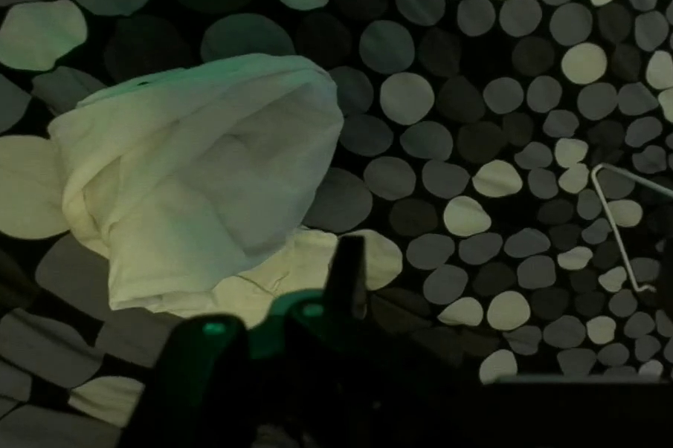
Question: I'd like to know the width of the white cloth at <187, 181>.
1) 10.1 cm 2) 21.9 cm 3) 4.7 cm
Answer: 2) 21.9 cm

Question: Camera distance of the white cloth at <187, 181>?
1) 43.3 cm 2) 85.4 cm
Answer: 1) 43.3 cm

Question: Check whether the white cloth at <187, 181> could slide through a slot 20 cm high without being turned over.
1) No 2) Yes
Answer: 2) Yes

